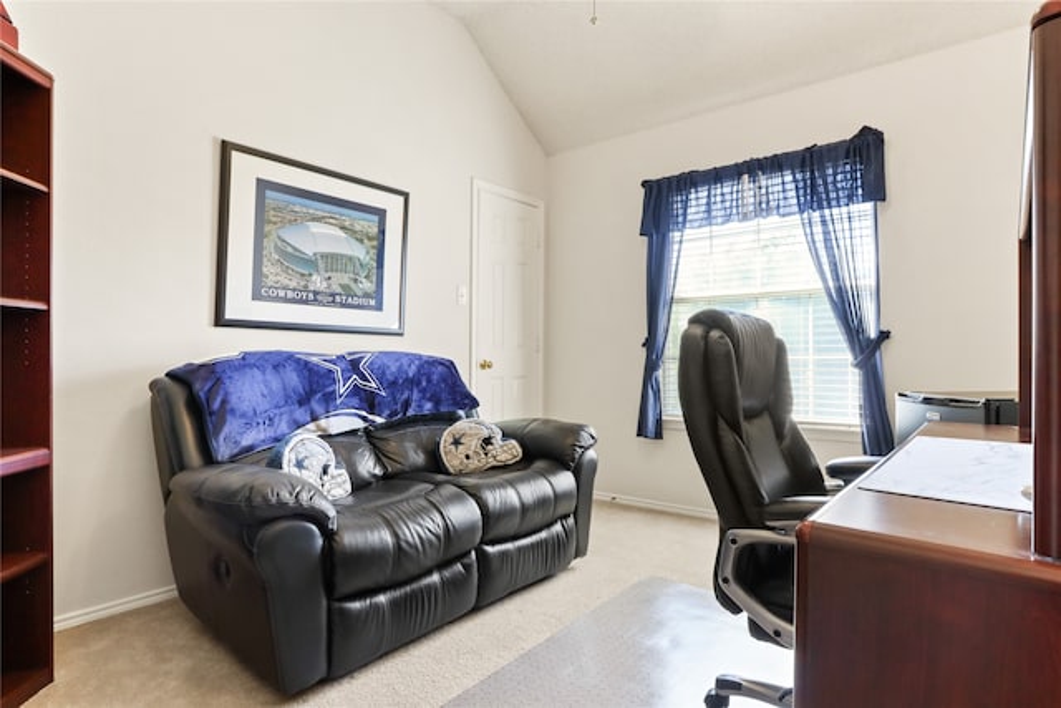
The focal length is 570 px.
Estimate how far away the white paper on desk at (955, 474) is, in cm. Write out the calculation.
Opposite edges: (857, 484), (1032, 507)
Real size ≈ 30.0 cm
Apparent size = √((1032 - 857)² + (507 - 484)²) = 177 px
Depth = focal length · real size / apparent size = 570 · 30.0 / 177 = 96.6 cm
